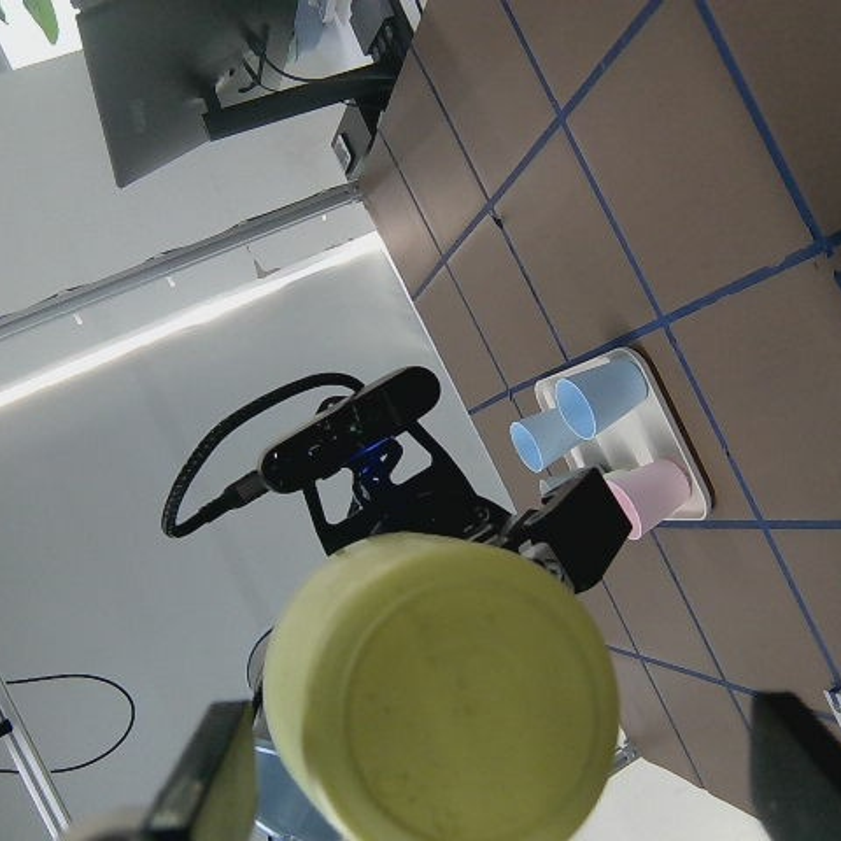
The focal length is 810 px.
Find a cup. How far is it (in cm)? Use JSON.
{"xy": [596, 395], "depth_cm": 90.6}
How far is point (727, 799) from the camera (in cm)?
128.1
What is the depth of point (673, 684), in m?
1.267
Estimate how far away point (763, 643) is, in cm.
96.8
